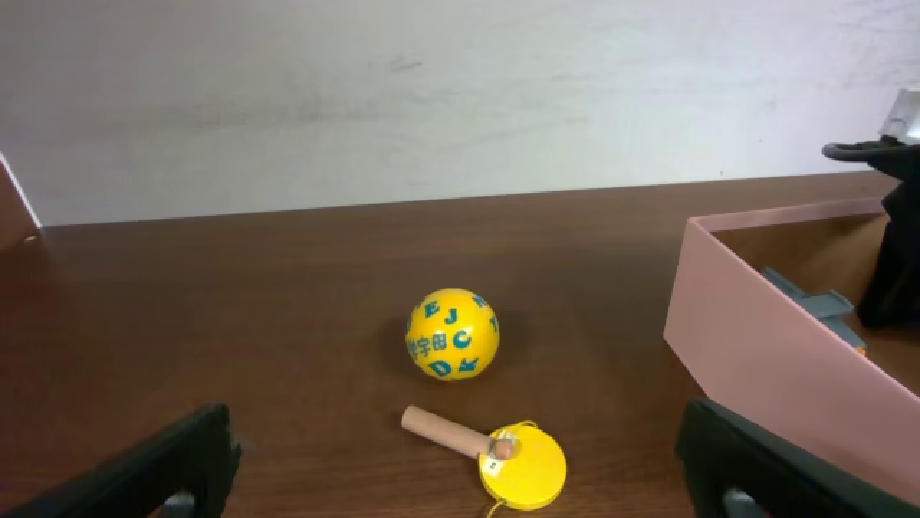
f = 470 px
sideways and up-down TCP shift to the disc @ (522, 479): Right: 3.4 centimetres, down: 14.9 centimetres
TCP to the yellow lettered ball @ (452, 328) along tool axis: 19.6 centimetres
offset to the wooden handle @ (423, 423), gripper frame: Left: 2.3 centimetres, down: 14.4 centimetres, forward: 14.3 centimetres
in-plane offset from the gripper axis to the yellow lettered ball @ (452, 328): Left: 0.7 centimetres, down: 11.1 centimetres
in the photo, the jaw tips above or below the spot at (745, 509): Above
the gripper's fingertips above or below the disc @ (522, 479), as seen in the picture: Above
